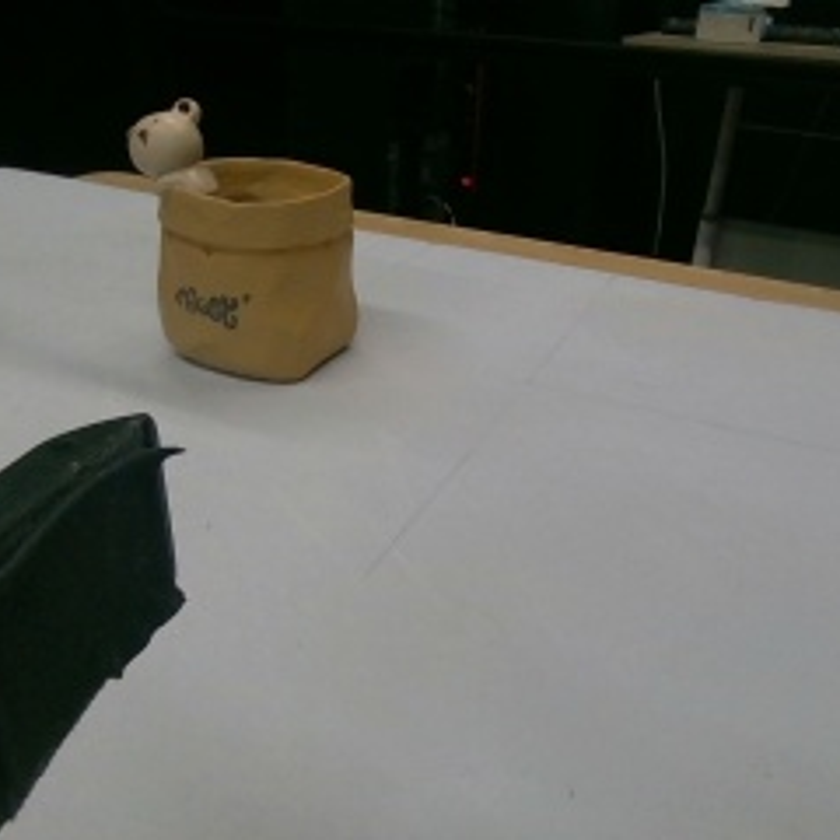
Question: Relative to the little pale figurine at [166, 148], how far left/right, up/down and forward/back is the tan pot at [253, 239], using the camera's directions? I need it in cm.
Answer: right 3.4, then down 3.5, then forward 0.0

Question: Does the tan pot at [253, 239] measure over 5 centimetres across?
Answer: yes

